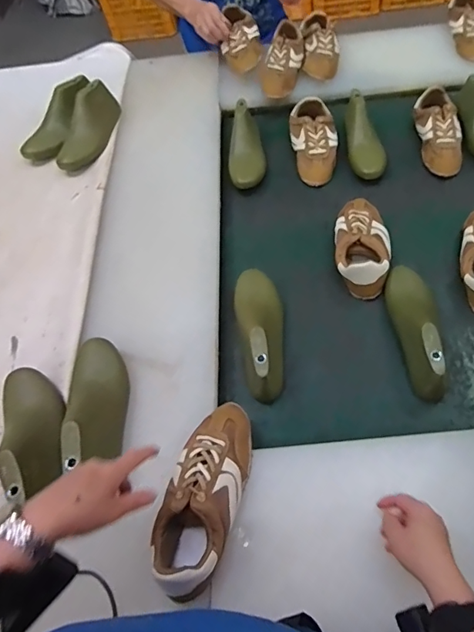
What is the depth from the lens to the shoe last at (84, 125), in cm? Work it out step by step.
Edges: (99, 80), (69, 172)
Physical size across the line of sight ~ 21.8 cm
Size in pixels = sqrt((99 - 69)**2 + (172 - 80)**2) = 97 px
Focal length ~ 440 px
Depth = focal length * physical size / size in pixels = 440 * 21.8 / 97 = 98.9 cm
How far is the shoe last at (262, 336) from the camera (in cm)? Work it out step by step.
Edges: (251, 268), (274, 400)
Physical size across the line of sight ~ 21.9 cm
Size in pixels = sqrt((274 - 251)**2 + (400 - 268)**2) = 134 px
Depth = focal length * physical size / size in pixels = 440 * 21.9 / 134 = 71.9 cm
